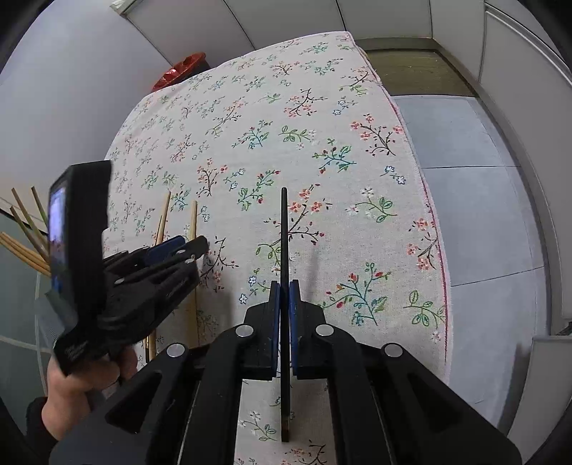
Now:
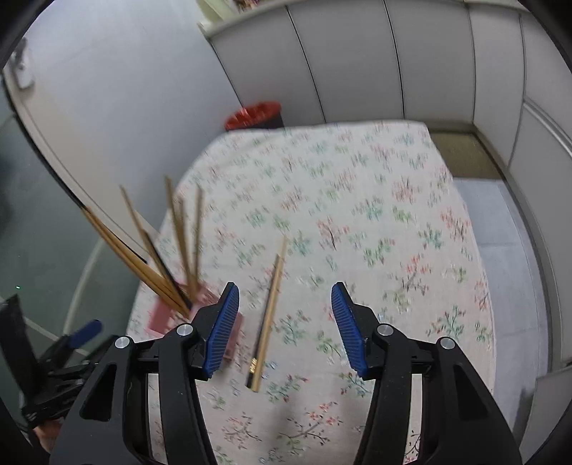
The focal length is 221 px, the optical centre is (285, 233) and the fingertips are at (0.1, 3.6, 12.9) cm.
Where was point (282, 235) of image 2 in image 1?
[167, 191]
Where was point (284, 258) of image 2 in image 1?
[166, 217]
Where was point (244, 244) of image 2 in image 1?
[141, 209]
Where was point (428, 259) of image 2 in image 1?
[325, 188]
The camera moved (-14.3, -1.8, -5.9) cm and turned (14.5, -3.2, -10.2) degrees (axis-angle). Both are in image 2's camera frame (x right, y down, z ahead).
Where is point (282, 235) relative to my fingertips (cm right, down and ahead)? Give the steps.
Same point in image 1: (167, 191)
Lens distortion: too large to triangulate
Estimated depth ≈ 36.2 cm
Right of the camera ≈ -0.6 cm
Down from the camera ≈ 0.2 cm
Offset = (right, down, depth) - fingertips = (-0.6, 0.2, 36.2) - (0.1, 3.6, 12.9) = (-0.7, -3.4, 23.3) cm
Between the fingers? no
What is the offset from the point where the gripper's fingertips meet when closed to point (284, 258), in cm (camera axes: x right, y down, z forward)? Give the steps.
Same point in image 1: (166, 217)
Lens distortion: too large to triangulate
Estimated depth ≈ 33.5 cm
Right of the camera = (x - centre x) · depth / focal length = (284 - 285) · 33.5 / 221 = -0.2 cm
Down from the camera = (y - centre y) · depth / focal length = (258 - 233) · 33.5 / 221 = 3.8 cm
Offset = (right, down, depth) - fingertips = (-0.2, 3.8, 33.5) - (0.1, 3.6, 12.9) = (-0.3, 0.2, 20.6) cm
Between the fingers? no
